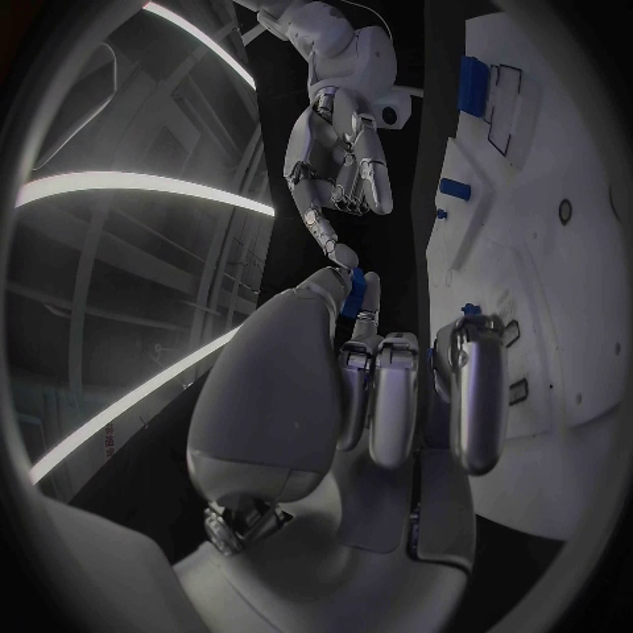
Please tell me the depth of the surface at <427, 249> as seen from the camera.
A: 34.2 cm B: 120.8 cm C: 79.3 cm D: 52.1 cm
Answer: A
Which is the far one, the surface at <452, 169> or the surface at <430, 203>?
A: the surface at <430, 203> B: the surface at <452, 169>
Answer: A
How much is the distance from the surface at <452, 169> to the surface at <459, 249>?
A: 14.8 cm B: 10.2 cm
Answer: B
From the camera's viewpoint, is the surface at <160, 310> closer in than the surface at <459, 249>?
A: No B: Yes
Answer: A
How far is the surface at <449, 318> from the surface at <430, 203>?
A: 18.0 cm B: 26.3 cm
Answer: B
